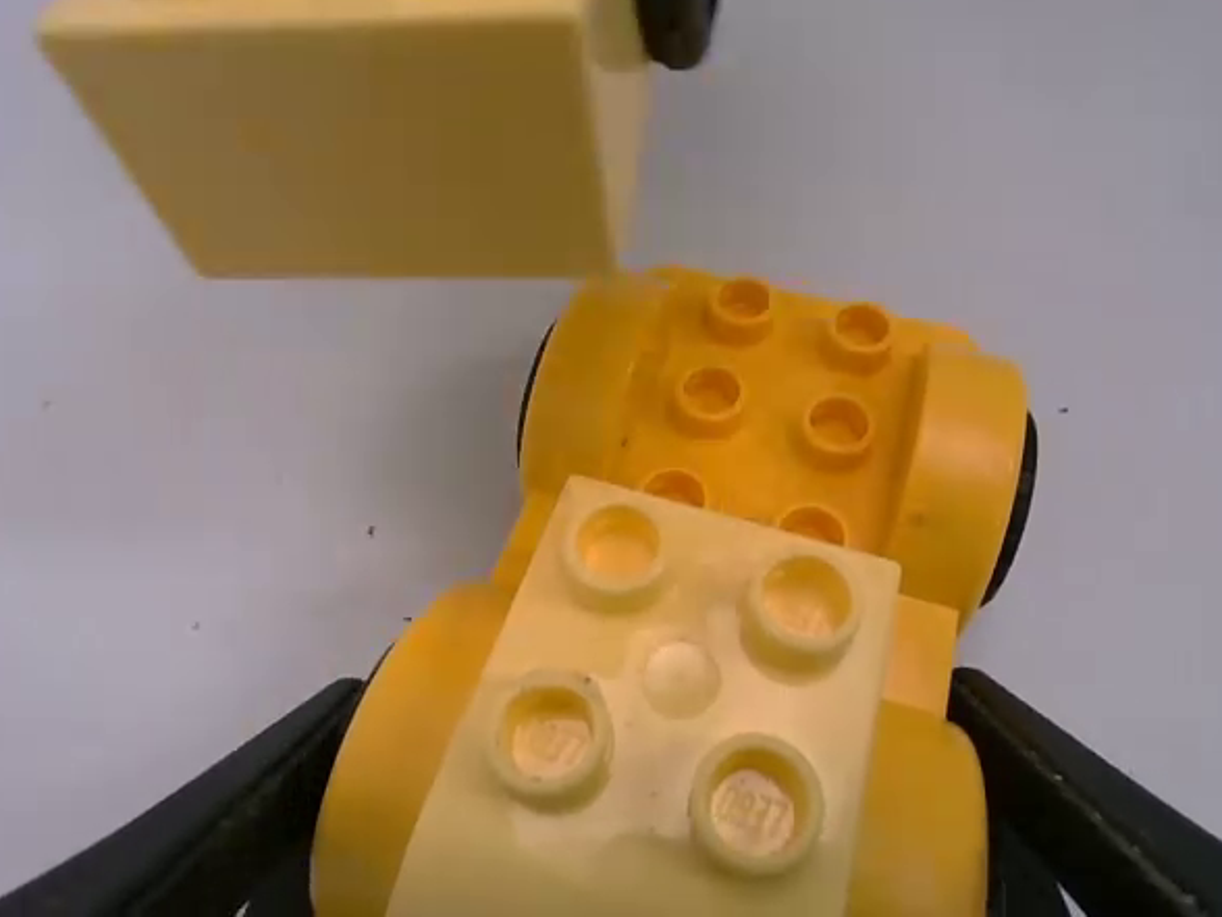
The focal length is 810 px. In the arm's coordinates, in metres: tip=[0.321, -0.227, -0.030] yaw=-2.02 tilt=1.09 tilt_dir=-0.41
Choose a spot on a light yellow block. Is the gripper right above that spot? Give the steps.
Light yellow block: at (676, 680)
Spot straight below the gripper: (657, 720)
Offset right in the picture ~ 0.004 m
Offset up in the picture ~ -0.006 m, ignoring height (the point only appears above the landing spot because of the viewpoint)
Picture right, in the arm's axes = (cos(yaw), sin(yaw)) = (cos(-2.02), sin(-2.02)) = (-0.434, -0.901)
Picture up, in the arm's axes = (-sin(yaw), cos(yaw)) = (0.901, -0.434)
Move = offset right * picture right + offset up * picture up = 0.004 * (-0.434, -0.901) + (-0.006) * (0.901, -0.434) = (-0.007, -0.001) m
Target = tip + move = (0.321, -0.227) + (-0.007, -0.001) = (0.314, -0.228) m
Length of the move = sqrt((-0.007)**2 + (-0.001)**2) = 0.007 m
Lined up (within 0.02 m)? 0.007 < 0.02, so yes
